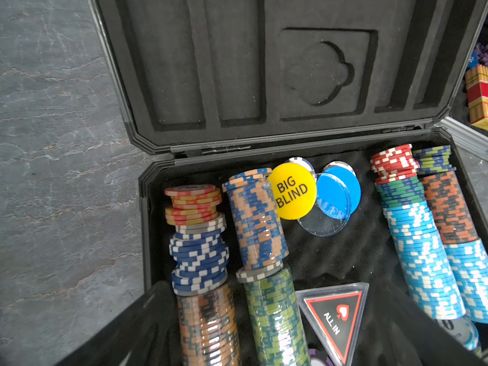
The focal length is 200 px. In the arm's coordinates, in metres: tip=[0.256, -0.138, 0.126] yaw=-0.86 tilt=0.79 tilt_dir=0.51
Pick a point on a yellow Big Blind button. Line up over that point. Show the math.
Yellow Big Blind button: pixel (291, 179)
Going straight down, the gripper lands at: (255, 277)
Offset right in the picture ≈ 0.031 m
Offset up in the picture ≈ 0.071 m
Picture right, in the arm's axes = (cos(yaw), sin(yaw)) = (cos(-0.86), sin(-0.86)) = (0.652, -0.758)
Picture up, in the arm's axes = (-sin(yaw), cos(yaw)) = (0.758, 0.652)
Move = offset right × picture right + offset up × picture up = 0.031 × (0.652, -0.758) + 0.071 × (0.758, 0.652) = (0.074, 0.023) m
Goal = tip + move = (0.256, -0.138) + (0.074, 0.023) = (0.330, -0.115) m
Distance to move = √(0.074² + 0.023²) = 0.077 m
Lined up before moving (within 0.02 m)? 0.077 ≥ 0.02, so no
